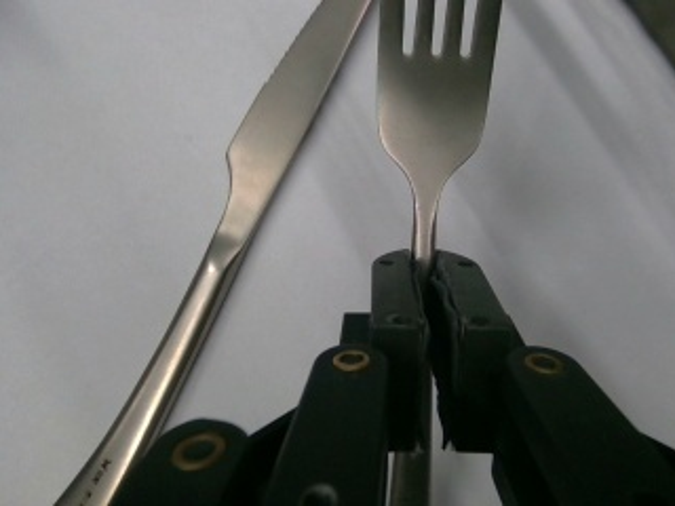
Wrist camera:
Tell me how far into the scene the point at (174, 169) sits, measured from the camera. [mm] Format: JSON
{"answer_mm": 155}

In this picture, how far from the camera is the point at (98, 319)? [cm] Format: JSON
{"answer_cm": 15.4}

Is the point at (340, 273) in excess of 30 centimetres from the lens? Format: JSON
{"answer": false}

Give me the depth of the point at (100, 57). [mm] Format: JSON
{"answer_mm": 164}

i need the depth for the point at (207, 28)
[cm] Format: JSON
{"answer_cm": 15.9}

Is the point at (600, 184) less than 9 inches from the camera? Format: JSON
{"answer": true}

